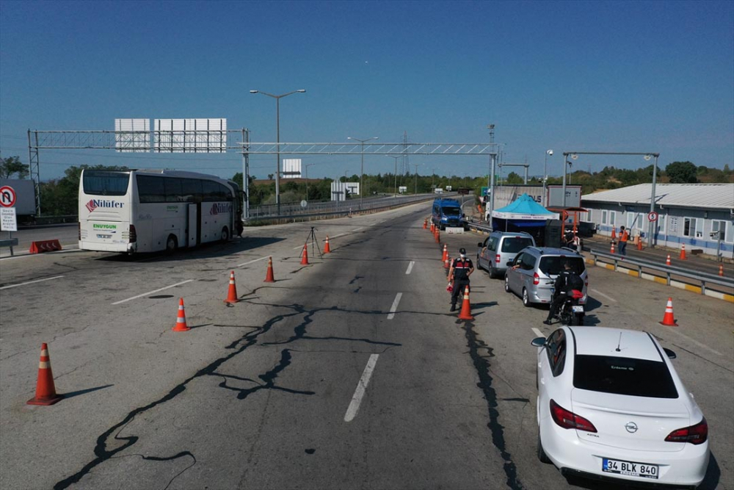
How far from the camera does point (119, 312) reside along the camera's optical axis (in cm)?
1412

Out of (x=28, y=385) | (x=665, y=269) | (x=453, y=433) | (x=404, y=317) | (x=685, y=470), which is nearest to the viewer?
(x=685, y=470)

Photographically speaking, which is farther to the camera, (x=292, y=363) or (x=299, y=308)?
(x=299, y=308)

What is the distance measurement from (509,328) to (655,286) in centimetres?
1071

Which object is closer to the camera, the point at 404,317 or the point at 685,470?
the point at 685,470

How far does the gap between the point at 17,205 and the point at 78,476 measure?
49.6 m

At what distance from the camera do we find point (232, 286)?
1572 centimetres

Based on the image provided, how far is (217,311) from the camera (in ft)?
47.5

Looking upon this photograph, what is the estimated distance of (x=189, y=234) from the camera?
28.6m

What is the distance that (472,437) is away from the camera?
7.01 meters

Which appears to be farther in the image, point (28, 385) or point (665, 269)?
point (665, 269)

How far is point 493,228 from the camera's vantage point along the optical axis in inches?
1364

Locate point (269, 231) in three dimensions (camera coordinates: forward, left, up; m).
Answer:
(45.84, 7.77, 1.11)

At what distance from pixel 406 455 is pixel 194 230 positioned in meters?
24.6

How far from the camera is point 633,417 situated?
224 inches

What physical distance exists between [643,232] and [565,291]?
3966 centimetres

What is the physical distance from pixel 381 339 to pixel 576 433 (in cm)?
634

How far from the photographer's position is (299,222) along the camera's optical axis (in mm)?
59219

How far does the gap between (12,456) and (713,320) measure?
15.8m

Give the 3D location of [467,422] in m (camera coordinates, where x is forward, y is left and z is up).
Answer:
(7.50, -1.32, -2.31)

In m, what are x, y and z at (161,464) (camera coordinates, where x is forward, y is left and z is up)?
(6.16, 2.21, -2.35)

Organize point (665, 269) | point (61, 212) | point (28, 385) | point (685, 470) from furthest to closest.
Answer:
point (61, 212), point (665, 269), point (28, 385), point (685, 470)

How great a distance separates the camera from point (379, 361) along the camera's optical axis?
10227mm
